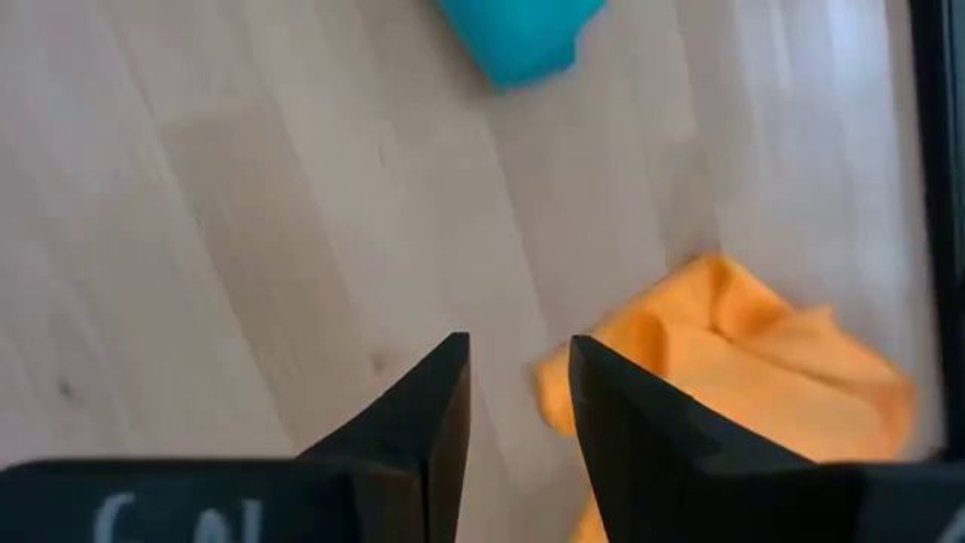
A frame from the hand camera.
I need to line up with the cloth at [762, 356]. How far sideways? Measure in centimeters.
Right: 18 cm

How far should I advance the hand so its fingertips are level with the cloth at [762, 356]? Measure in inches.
Around 7 in

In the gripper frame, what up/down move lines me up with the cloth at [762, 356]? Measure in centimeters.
Down: 11 cm

